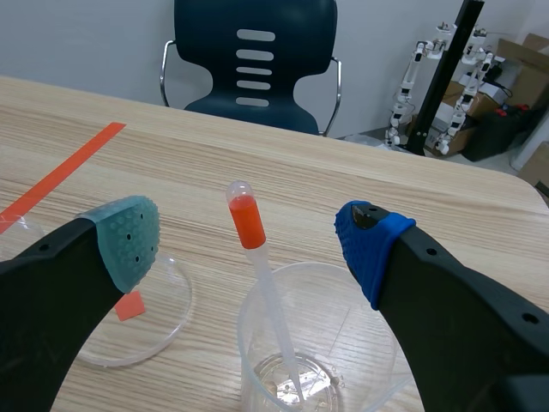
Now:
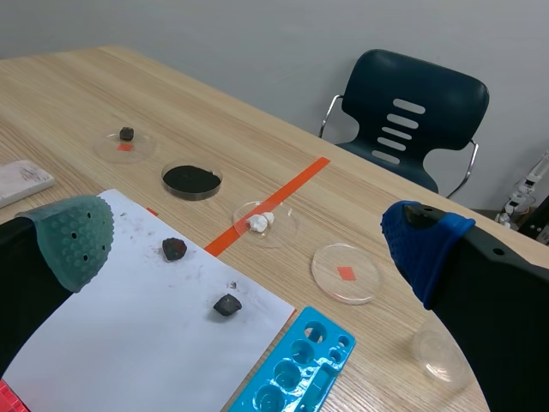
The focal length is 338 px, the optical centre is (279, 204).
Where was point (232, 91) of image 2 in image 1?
[36, 68]
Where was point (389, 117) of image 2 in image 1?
[239, 53]
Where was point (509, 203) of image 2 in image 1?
[393, 117]
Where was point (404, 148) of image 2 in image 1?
[268, 86]
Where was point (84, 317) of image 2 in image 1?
out of view
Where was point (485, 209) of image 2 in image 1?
[373, 128]
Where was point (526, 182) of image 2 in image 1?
[402, 91]
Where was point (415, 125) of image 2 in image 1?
[270, 56]
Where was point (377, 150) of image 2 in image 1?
[241, 96]
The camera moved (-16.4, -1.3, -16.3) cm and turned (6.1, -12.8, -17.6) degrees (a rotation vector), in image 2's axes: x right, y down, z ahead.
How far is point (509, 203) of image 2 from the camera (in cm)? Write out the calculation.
Same point in image 1: (393, 117)
Lens distortion: small
With the camera's turn undone = (393, 117) rotated by (-6.1, 12.8, 17.6) degrees = (500, 201)
Parallax in x = 500 - 509 = -9 px, too small to triangulate
Depth by eye ≈ 169.8 cm
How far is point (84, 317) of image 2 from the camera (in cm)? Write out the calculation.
Same point in image 1: out of view, so can't triangulate
Depth by eye ≈ 32.1 cm
